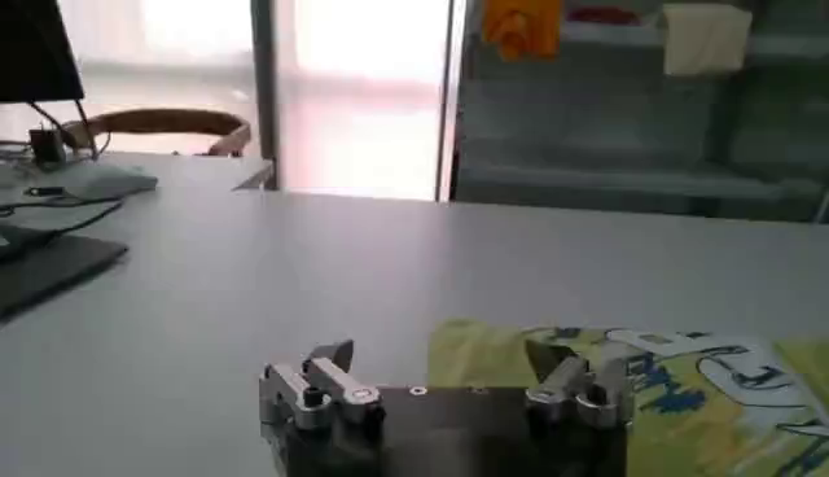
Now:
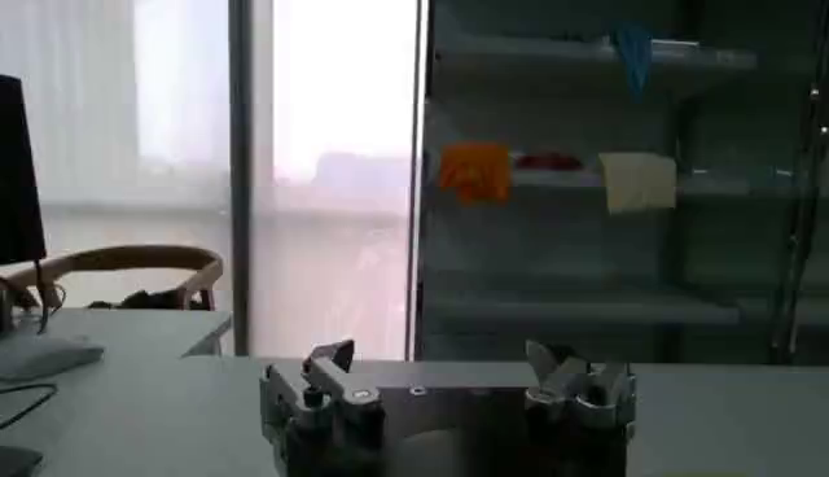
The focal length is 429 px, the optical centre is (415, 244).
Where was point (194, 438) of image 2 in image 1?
[259, 247]
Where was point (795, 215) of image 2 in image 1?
out of view
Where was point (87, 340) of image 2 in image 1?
[141, 170]
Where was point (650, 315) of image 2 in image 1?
[690, 188]
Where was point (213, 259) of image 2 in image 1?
[240, 124]
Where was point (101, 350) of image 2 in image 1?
[155, 180]
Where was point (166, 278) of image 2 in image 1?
[196, 142]
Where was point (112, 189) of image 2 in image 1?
[130, 47]
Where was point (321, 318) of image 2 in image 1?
[350, 188]
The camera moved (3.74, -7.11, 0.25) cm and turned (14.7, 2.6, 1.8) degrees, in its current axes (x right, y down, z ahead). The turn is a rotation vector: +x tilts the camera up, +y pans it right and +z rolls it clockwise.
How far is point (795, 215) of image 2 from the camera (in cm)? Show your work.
Match in image 1: out of view, so can't triangulate
Depth by eye: about 106.8 cm
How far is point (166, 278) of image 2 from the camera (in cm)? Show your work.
Match in image 1: (196, 142)
Lens distortion: small
With the camera's turn undone = (196, 142) rotated by (-14.7, -2.6, -1.8) degrees = (175, 260)
Shift in y = 260 - 278 = -18 px
Pixels from centre = 260 - 244 = 16 px
Depth = (focal length * move down - pixels from centre * move ahead) / shift = (429 * (-7.11) - 16 * 0.25) / (-18) = (-3050.19 - 4) / (-18) = -3054.19 / (-18) = 169.7 cm
